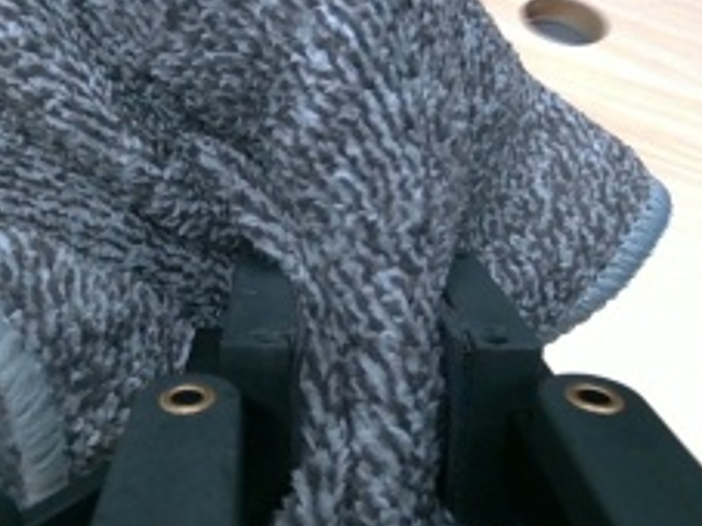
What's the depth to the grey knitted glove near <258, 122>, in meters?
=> 0.086 meters
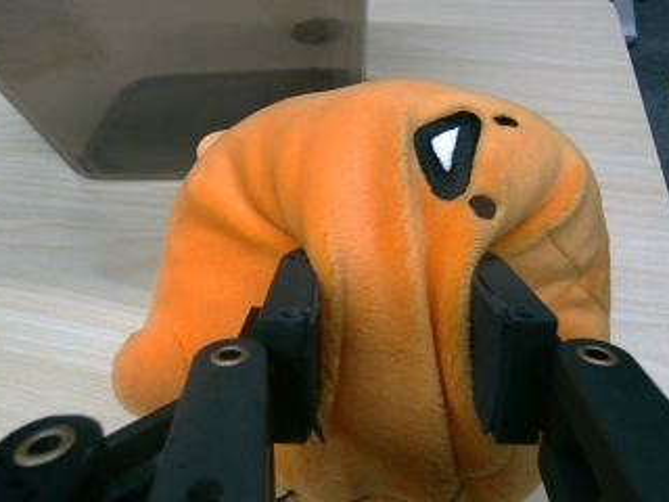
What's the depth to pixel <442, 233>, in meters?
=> 0.087 meters
